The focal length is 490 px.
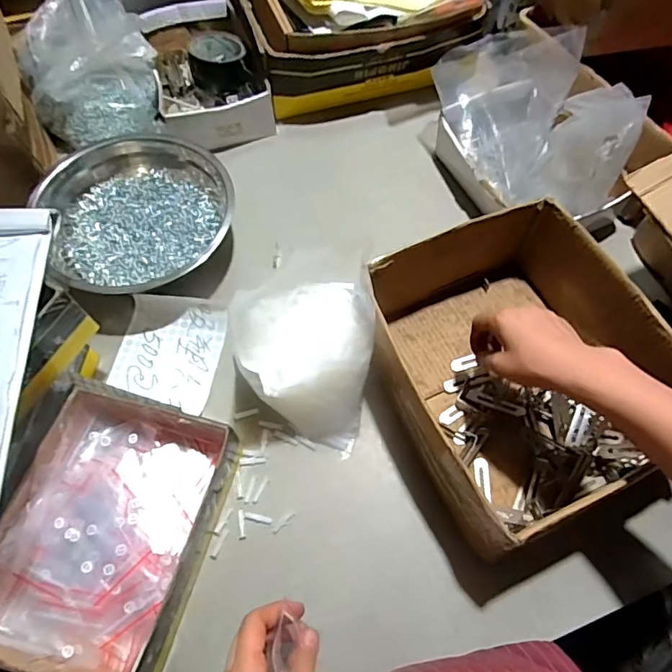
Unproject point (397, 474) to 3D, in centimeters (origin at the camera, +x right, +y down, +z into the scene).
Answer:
(7.1, 15.9, 54.3)

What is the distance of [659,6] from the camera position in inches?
25.39

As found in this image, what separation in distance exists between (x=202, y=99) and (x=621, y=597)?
879 mm

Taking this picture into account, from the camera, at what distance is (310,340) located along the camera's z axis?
1.696 feet

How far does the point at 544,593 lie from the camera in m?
0.480

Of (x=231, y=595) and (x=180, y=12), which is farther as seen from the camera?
(x=180, y=12)

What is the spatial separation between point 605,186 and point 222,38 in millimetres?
628

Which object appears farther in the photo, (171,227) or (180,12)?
(180,12)

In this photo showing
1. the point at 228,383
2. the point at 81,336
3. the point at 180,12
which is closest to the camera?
the point at 81,336

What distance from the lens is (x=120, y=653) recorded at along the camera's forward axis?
437 millimetres

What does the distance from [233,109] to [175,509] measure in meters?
0.567

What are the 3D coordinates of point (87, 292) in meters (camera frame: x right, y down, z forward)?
(-0.302, -0.049, 0.619)

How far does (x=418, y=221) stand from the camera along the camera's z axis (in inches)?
28.47

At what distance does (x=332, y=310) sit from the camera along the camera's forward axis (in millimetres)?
563

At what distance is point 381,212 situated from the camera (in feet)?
2.409

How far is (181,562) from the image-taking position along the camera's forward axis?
436mm

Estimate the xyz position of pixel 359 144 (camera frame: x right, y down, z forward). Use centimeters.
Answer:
(3.8, -29.3, 79.5)

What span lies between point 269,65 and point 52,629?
739mm

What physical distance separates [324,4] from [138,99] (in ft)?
0.982

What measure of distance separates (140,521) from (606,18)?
2.579ft

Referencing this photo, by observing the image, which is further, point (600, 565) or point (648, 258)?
point (648, 258)

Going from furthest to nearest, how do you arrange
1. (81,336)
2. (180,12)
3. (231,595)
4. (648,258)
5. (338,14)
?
(180,12) > (338,14) > (648,258) > (81,336) > (231,595)

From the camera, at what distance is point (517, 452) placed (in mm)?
535
